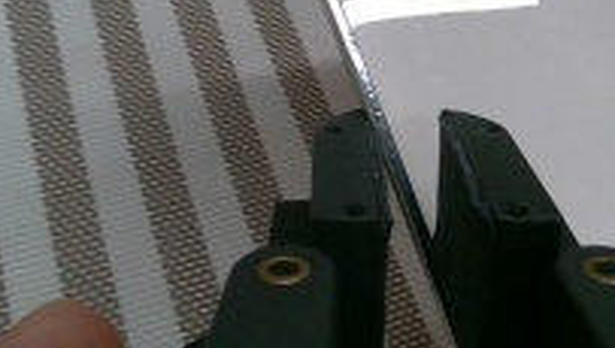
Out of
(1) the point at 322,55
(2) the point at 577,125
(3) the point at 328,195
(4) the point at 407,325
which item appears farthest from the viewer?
(1) the point at 322,55

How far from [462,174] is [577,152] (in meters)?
0.060

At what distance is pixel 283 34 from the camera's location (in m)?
0.199

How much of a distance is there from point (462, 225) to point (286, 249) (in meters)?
0.025

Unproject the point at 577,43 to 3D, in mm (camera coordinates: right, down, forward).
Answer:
(65, -31, 152)

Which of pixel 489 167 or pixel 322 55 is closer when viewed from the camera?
pixel 489 167

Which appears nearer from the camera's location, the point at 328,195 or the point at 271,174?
the point at 328,195

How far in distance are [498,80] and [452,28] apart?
15mm

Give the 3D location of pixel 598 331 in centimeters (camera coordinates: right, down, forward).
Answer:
(2.7, 1.5, 6.1)

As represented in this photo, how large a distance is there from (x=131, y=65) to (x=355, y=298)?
0.127m

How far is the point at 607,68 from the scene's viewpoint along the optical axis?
0.496 feet

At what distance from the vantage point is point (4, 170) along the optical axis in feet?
0.543

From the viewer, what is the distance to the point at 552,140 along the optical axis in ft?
0.436

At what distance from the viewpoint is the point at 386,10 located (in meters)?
0.138

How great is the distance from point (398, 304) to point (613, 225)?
59 millimetres

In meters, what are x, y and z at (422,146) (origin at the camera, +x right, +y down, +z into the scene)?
(0.021, -0.005, 0.121)

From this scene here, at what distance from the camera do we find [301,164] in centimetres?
18.0

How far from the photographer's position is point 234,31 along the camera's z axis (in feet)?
0.645

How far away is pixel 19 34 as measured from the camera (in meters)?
0.183

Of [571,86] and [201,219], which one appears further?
[201,219]

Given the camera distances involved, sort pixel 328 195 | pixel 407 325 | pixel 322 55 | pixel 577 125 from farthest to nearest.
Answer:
pixel 322 55 > pixel 407 325 > pixel 577 125 > pixel 328 195

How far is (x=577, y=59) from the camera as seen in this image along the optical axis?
0.491 ft
